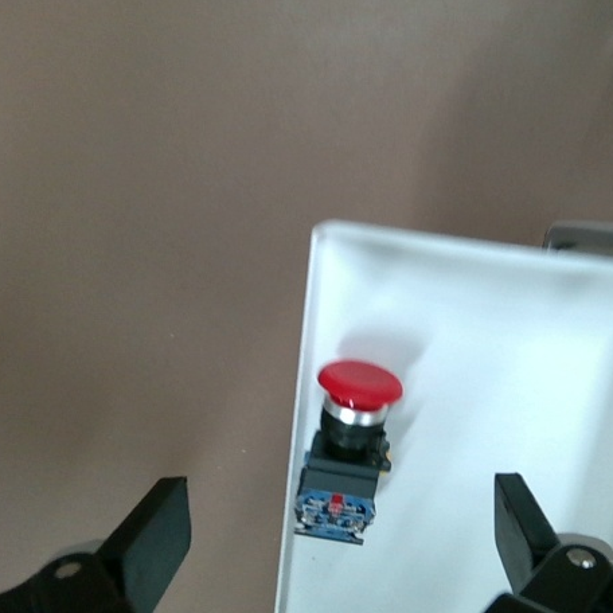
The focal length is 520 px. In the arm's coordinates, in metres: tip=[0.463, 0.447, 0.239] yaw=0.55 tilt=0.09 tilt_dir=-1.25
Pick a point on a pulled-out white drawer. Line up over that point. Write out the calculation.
Pulled-out white drawer: pixel (547, 374)
Spot straight below the gripper: (352, 402)
Offset right in the image ≈ 0.093 m
Offset up in the image ≈ 0.003 m
Image right, in the arm's axes = (cos(yaw), sin(yaw)) = (cos(0.55), sin(0.55)) = (0.853, 0.523)
Image up, in the arm's axes = (-sin(yaw), cos(yaw)) = (-0.523, 0.853)
Move = offset right · image right + offset up · image up = 0.093 · (0.853, 0.523) + 0.003 · (-0.523, 0.853) = (0.078, 0.051) m
Goal = tip + move = (0.463, 0.447) + (0.078, 0.051) = (0.541, 0.498) m
Distance to move = √(0.078² + 0.051²) = 0.093 m
Lined up already (within 0.02 m)? 0.093 ≥ 0.02, so no
